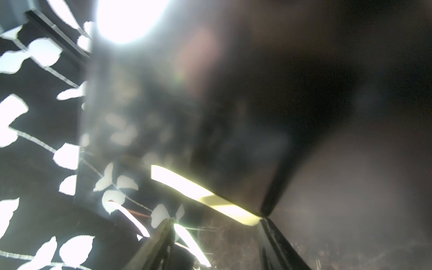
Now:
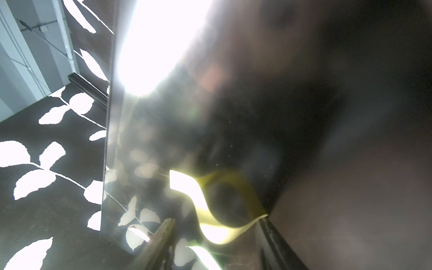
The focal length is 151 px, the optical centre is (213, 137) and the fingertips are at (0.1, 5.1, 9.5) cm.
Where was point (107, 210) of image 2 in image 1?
[81, 176]
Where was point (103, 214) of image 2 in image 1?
[77, 180]
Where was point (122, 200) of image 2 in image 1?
[98, 166]
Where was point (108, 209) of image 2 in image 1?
[82, 175]
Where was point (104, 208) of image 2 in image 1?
[79, 173]
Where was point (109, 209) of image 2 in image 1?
[83, 175]
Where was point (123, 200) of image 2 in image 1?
[98, 166]
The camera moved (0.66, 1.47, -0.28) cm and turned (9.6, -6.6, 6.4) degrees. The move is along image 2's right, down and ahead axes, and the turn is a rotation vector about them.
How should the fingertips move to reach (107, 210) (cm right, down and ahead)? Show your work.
Same point in image 1: (81, 176)
Lens distortion: small, but non-square pixels can throw off triangulation
Estimated depth ≈ 20.3 cm
Right of the camera ≈ -14.3 cm
Down from the camera ≈ 9.1 cm
Offset = (right, down, depth) − fingertips = (-14.3, 9.1, 20.3) − (0.1, 5.1, 9.5) = (-14.4, 4.0, 10.8) cm
If I closed now, would that point be between the fingertips? no
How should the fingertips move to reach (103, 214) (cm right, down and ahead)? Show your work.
Same point in image 1: (77, 180)
Lens distortion: small
Without the rotation = (77, 180) rotated by (-9.6, 6.6, -6.4) degrees = (104, 218)
Disparity in y = 218 − 214 = 4 px, too small to triangulate
Estimated depth ≈ 21.9 cm
Right of the camera ≈ -16.0 cm
Down from the camera ≈ 10.3 cm
Offset = (right, down, depth) − fingertips = (-16.0, 10.3, 21.9) − (0.1, 5.1, 9.5) = (-16.1, 5.2, 12.4) cm
If I closed now, would that point be between the fingertips? no
